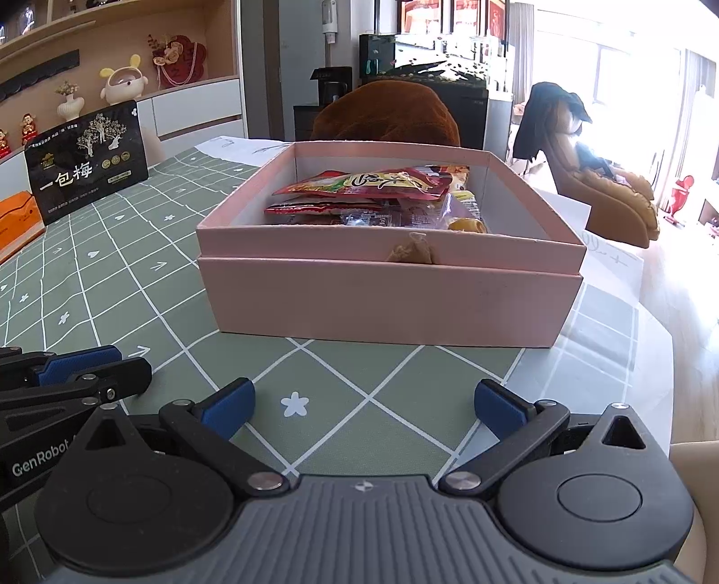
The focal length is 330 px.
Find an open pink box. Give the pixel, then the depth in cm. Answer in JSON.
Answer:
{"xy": [382, 306], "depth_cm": 16.5}

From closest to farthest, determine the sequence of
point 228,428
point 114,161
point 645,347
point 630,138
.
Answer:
point 228,428, point 645,347, point 114,161, point 630,138

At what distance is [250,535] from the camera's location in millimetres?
42

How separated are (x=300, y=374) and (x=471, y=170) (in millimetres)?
252

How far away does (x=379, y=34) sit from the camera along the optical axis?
5.828 ft

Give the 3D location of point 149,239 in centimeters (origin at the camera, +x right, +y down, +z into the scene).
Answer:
(-21.9, -6.6, 28.9)

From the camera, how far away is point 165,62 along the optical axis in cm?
104.1

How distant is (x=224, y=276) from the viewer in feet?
0.53

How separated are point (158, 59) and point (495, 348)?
68.46 inches

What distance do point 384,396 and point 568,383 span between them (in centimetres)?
10.3

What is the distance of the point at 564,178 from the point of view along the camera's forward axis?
148.7 cm

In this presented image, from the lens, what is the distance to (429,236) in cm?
14.3

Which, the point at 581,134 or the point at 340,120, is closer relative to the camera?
the point at 340,120

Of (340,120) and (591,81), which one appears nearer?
(340,120)

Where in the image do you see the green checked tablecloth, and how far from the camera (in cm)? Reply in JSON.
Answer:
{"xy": [314, 373], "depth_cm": 16.6}

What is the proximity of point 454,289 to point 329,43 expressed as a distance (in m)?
2.59

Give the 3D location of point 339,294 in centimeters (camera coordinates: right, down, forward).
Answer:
(-1.2, -0.5, 16.3)

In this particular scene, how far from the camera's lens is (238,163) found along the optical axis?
0.49 m

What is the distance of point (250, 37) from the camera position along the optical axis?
2.32 m

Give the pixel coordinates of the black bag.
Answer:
(88,165)
